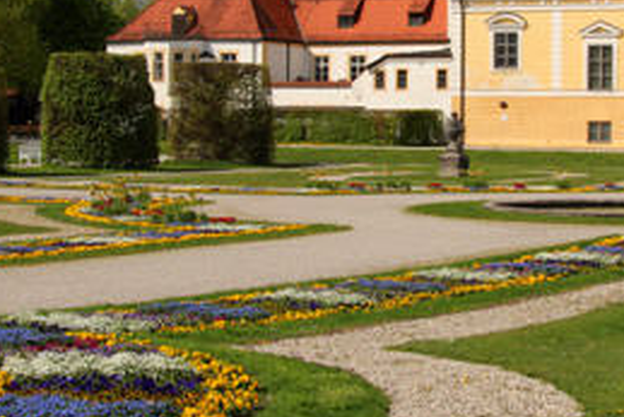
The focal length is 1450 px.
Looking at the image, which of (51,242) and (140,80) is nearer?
(51,242)

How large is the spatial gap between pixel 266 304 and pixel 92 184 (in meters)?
19.3

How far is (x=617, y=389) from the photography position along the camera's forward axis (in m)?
10.3

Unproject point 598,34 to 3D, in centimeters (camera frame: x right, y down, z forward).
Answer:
(1119, -676, 5562)

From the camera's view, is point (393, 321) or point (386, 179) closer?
point (393, 321)

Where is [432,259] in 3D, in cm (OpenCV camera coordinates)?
(155, 65, 1871)

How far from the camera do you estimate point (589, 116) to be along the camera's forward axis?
184 feet

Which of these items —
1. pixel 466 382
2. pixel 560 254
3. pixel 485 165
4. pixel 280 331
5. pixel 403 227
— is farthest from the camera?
pixel 485 165

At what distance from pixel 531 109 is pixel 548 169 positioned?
1801cm

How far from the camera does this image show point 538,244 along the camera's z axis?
2019 cm

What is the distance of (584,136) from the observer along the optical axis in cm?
5612

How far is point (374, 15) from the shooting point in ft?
238

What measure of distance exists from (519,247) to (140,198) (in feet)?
26.9

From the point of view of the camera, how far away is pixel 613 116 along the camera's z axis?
55.8m

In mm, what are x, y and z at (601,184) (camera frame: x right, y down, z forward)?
(6577, -528, 32612)

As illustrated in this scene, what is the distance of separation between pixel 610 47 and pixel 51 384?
1886 inches

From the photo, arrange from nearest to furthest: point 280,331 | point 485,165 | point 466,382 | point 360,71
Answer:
point 466,382, point 280,331, point 485,165, point 360,71

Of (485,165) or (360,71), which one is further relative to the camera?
(360,71)

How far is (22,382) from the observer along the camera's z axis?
10412 mm

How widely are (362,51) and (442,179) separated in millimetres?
37308

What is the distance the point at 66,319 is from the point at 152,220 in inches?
420

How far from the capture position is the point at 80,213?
25.6 metres

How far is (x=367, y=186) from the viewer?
107 feet
